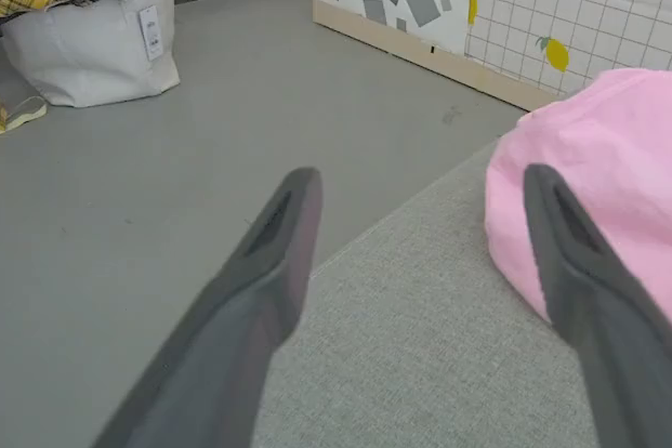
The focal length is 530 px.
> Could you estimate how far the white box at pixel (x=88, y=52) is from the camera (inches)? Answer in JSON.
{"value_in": 43.4}
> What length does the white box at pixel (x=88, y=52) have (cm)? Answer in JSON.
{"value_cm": 33.7}
